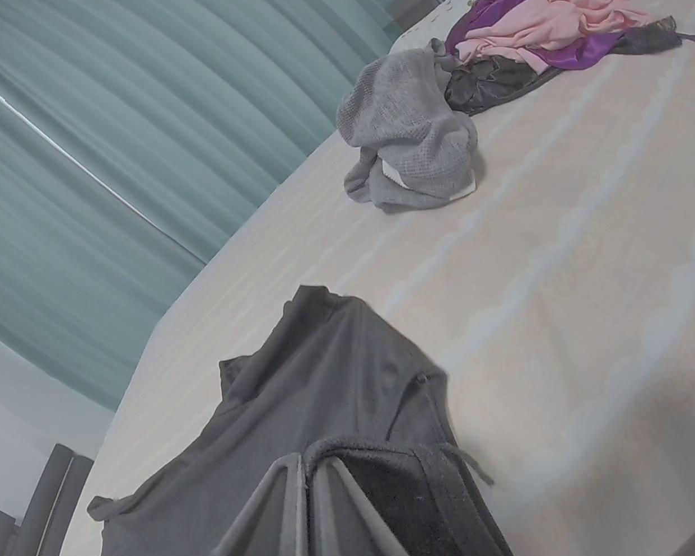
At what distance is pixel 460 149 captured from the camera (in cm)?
22.8

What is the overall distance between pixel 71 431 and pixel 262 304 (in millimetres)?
2406

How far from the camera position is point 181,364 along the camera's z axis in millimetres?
497

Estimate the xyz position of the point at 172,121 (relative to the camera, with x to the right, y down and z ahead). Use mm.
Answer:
(-797, -770, 1144)

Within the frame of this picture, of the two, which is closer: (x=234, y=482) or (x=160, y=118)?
(x=234, y=482)

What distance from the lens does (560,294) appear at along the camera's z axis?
140 mm

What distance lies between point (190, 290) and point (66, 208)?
1000 millimetres

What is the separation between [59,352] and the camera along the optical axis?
1.425m

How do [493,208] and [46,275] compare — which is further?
[46,275]

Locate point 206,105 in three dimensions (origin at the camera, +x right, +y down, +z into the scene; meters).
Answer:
(-0.628, -0.830, 1.162)

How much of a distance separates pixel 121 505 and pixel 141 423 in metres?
0.225

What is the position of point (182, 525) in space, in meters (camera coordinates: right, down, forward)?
(-0.147, 0.231, 0.184)

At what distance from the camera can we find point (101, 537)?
249mm

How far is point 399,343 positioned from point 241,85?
1.456 meters

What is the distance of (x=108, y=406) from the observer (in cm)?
174.6

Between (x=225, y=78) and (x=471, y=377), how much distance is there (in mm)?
1523

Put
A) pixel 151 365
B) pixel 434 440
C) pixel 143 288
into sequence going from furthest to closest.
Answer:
1. pixel 143 288
2. pixel 151 365
3. pixel 434 440

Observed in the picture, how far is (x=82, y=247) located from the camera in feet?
4.037

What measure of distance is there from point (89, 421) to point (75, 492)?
59.4 centimetres

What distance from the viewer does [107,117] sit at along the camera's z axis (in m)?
1.024

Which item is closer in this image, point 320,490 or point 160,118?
point 320,490

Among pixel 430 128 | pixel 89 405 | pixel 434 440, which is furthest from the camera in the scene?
pixel 89 405

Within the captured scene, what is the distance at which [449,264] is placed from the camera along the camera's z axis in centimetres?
21.1
